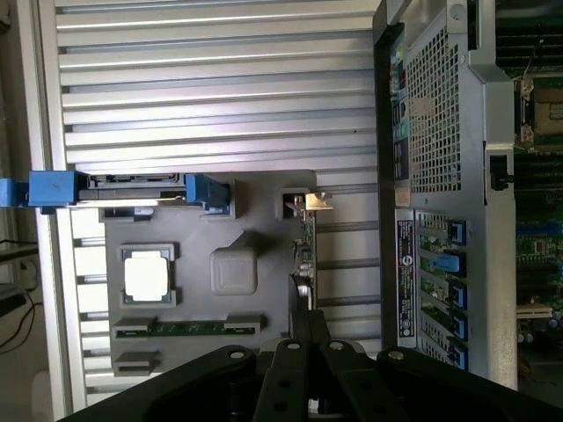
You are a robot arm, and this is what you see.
Prompt: How far off is the surface at (48,176) from whoever took this picture (meters)? Roughly is fine. Just the number.
Response: 0.20

Prompt: Could you tell me how far apart the surface at (311,124) and the surface at (336,258) really are (meters)? Roughly is fine. Just the number.
Response: 0.14

Prompt: The card @ (308,251) is how far from the camera (meters)? Roughly is fine. Just the number.
Response: 0.29

Prompt: What is the true 3D distance from the surface at (113,31) to the card @ (308,251) (meters)? Roughly is fine. Just the number.
Response: 0.30

Prompt: Is the separation between the surface at (402,335) and the camera under 0.2 m? Reply YES or NO.
Response: NO

Prompt: Need depth of the surface at (113,31) from the camera. (in meters) Roughly is fine. Just the number.
Response: 0.35

Prompt: What's the 3D distance the surface at (91,214) to the surface at (48,176) (meters)? Roughly is fine. Just the number.
Response: 0.18

